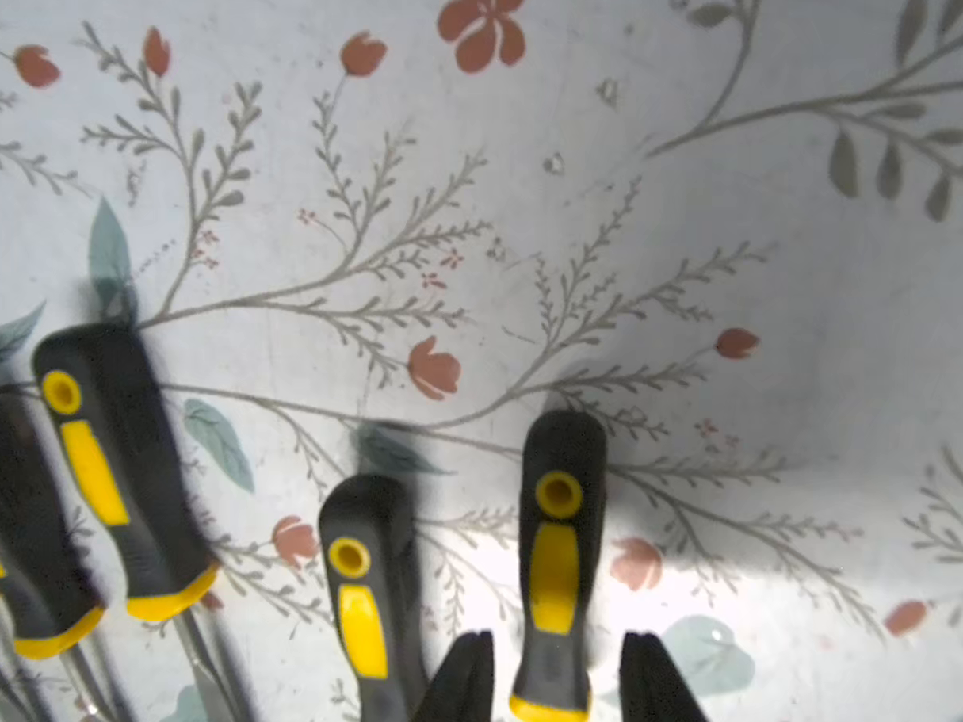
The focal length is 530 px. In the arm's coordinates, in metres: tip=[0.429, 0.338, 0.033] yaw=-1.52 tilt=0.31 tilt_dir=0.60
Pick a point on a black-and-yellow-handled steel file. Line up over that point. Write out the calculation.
Black-and-yellow-handled steel file: at (96, 378)
Where the gripper would land: (570, 634)
Offset right in the picture ≈ -0.098 m
Offset up in the picture ≈ 0.043 m
Picture right, in the arm's axes = (cos(yaw), sin(yaw)) = (cos(-1.52), sin(-1.52)) = (0.051, -0.999)
Picture up, in the arm's axes = (-sin(yaw), cos(yaw)) = (0.999, 0.051)
Move = offset right * picture right + offset up * picture up = -0.098 * (0.051, -0.999) + 0.043 * (0.999, 0.051) = (0.038, 0.100) m
Goal = tip + move = (0.429, 0.338) + (0.038, 0.100) = (0.467, 0.438) m
Distance to move = sqrt(0.038^2 + 0.100^2) = 0.107 m
Lined up before moving (within 0.02 m)? 0.107 >= 0.02, so no
